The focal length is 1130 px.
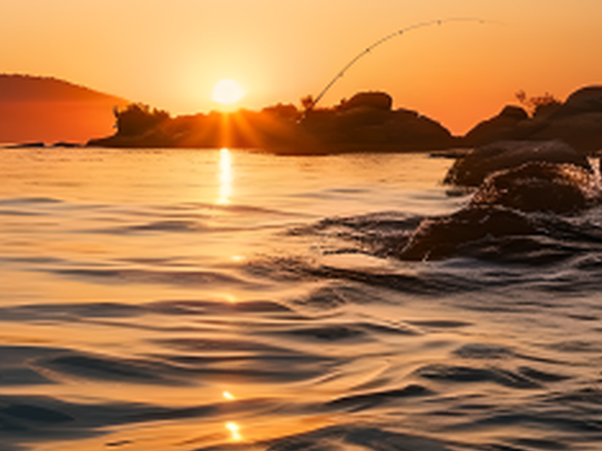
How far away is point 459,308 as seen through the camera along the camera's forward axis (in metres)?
7.40

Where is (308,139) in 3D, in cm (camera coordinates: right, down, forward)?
(39, -476, 6220)

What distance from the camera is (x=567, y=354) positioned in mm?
5854

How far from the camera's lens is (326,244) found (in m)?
11.3

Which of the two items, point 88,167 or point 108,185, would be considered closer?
point 108,185

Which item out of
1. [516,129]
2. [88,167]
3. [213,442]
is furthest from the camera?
[516,129]

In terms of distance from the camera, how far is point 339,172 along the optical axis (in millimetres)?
30826

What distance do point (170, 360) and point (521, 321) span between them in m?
2.36

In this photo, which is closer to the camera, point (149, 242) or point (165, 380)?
point (165, 380)

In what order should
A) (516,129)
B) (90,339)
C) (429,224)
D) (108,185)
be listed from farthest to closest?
(516,129), (108,185), (429,224), (90,339)

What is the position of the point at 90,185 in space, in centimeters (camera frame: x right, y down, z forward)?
(-433, -82, 2308)

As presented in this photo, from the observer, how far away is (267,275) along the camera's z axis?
9.07m

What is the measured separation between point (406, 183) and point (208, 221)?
34.7ft

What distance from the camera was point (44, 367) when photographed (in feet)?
17.3

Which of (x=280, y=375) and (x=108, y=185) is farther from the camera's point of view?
(x=108, y=185)

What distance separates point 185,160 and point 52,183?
69.1 ft

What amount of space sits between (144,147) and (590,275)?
62534 mm

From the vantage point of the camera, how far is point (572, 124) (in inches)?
1640

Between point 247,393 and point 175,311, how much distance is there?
2324 millimetres

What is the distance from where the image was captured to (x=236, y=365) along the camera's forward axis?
552 centimetres

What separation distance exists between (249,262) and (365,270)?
1162mm

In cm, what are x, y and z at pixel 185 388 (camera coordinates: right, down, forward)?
(-51, 70, 498)

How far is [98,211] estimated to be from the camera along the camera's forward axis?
1595 centimetres
